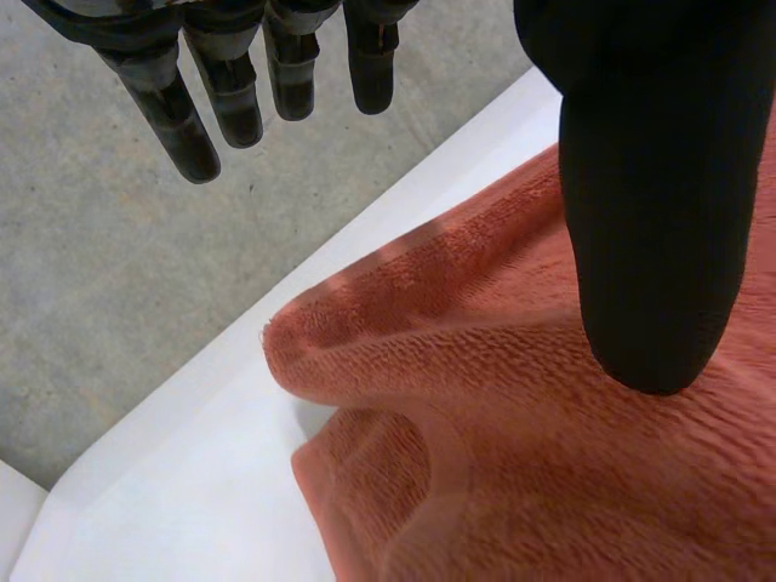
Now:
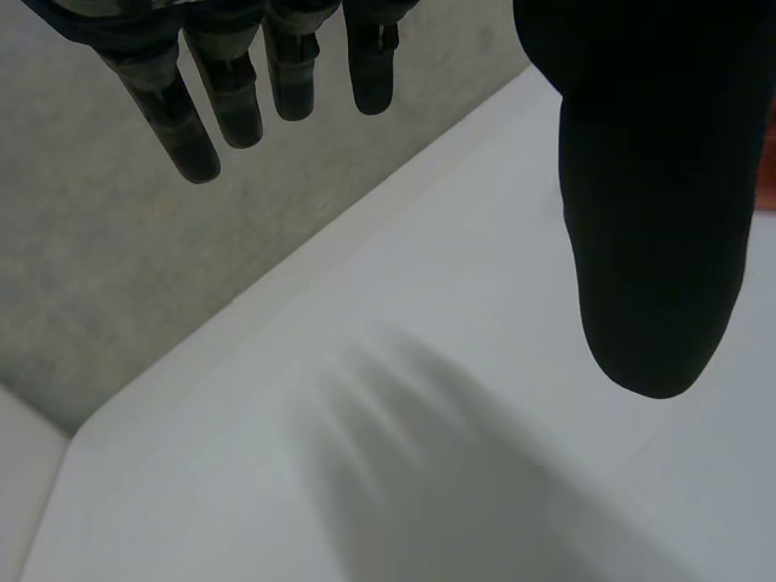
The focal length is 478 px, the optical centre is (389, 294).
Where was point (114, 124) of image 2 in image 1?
[96, 108]
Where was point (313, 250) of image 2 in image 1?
[334, 249]
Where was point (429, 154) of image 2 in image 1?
[463, 136]
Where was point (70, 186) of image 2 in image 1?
[45, 181]
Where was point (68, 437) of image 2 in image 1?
[46, 486]
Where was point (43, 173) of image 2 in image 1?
[10, 167]
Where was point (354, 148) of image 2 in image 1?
[376, 134]
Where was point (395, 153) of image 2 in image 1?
[423, 139]
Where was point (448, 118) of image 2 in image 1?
[479, 98]
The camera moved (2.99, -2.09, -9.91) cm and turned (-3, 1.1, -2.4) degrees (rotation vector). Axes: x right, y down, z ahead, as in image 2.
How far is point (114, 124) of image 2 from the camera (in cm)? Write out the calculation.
In image 1: (96, 108)
Lens distortion: small
Without the rotation = (96, 108) rotated by (3, -1.1, 2.4) degrees = (85, 63)
Disparity in y = 63 − 124 = -61 px
Pixels from centre = 63 − 294 = -231 px
Depth = (focal length × move down − pixels from centre × move ahead) ÷ disparity = (478 × (-2.09) − (-231) × (-9.91)) ÷ (-61) = (-999.02 − 2289.21) ÷ (-61) = -3288.23 ÷ (-61) = 53.9 cm
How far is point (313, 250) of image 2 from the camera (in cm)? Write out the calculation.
In image 1: (334, 249)
Lens distortion: small
Without the rotation = (334, 249) rotated by (3, -1.1, 2.4) degrees = (327, 221)
Disparity in y = 221 − 250 = -29 px
Pixels from centre = 221 − 294 = -73 px
Depth = (focal length × move down − pixels from centre × move ahead) ÷ disparity = (478 × (-2.09) − (-73) × (-9.91)) ÷ (-29) = (-999.02 − 723.43) ÷ (-29) = -1722.45 ÷ (-29) = 59.4 cm
